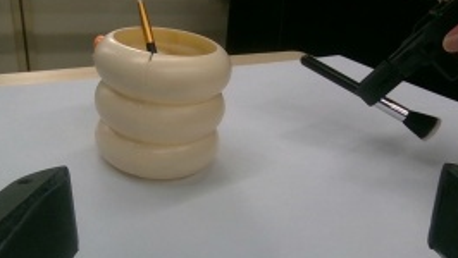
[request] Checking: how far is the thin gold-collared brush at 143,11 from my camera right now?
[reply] Somewhere near 30.1 cm.
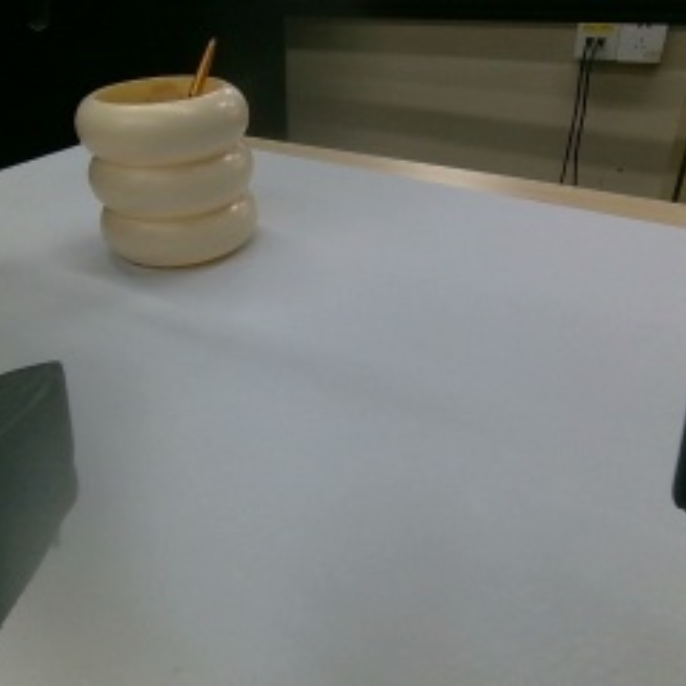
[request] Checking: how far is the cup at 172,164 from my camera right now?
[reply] Somewhere near 35.1 cm.
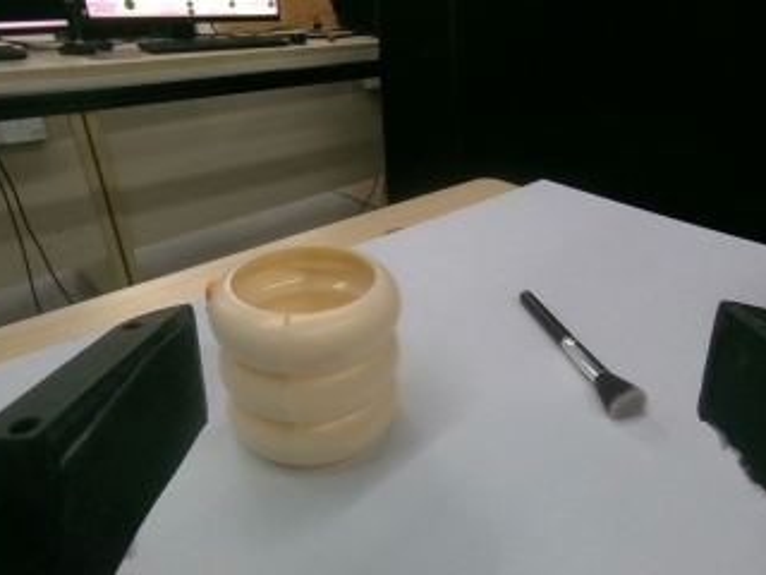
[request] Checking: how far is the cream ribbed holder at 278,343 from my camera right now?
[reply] Somewhere near 24.7 cm.
